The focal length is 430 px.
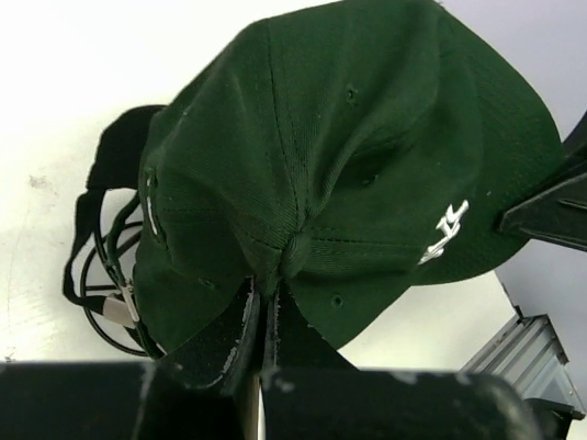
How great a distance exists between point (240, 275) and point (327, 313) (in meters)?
0.04

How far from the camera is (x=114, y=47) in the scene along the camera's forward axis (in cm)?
52.1

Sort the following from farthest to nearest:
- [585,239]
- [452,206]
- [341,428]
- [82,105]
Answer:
[82,105] > [585,239] > [452,206] > [341,428]

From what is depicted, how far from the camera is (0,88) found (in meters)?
0.44

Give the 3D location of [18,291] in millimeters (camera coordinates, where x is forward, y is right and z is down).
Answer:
(383, -251, 65)

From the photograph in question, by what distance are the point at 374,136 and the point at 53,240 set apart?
0.37 meters

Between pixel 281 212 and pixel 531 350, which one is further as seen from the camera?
pixel 531 350

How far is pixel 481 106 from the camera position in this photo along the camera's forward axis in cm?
22.1

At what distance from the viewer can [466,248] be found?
0.25 m

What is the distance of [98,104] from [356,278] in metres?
0.42

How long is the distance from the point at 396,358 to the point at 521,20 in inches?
21.45

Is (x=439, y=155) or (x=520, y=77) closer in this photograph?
(x=439, y=155)

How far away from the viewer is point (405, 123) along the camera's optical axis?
0.563 feet

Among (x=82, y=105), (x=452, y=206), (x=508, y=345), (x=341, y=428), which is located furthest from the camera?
(x=508, y=345)

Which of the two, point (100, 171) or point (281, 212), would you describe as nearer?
point (281, 212)

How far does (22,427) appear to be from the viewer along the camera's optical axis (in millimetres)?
29

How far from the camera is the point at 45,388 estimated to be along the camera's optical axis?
31 mm

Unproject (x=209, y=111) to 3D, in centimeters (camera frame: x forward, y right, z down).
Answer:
(14.5, -2.8, -3.6)

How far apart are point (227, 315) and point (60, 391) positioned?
74mm

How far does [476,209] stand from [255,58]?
15.5 centimetres

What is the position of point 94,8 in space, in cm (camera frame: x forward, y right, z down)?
(52.5, -24.2, -25.8)

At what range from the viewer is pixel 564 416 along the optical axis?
49.7cm

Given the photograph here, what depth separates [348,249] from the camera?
0.537ft
